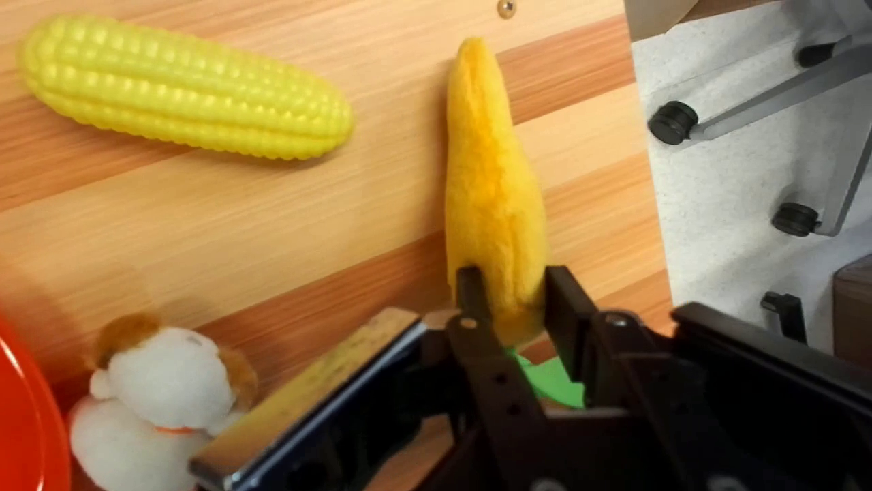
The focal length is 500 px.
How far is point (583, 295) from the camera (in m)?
0.148
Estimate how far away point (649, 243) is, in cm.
23.5
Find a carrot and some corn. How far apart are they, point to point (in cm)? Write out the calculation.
Carrot: at (494, 184), depth ≈ 16.2 cm
Corn: at (184, 88), depth ≈ 14.1 cm
Offset across the image ≈ 9.3 cm
Depth offset = 16.2 - 14.1 = 2.1 cm
Distance = sqrt(offset across the image^2 + depth offset^2) = sqrt(9.3^2 + 2.1^2) = 9.5 cm
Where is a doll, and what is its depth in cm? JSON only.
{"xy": [171, 374], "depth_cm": 15.3}
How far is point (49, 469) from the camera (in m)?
0.170
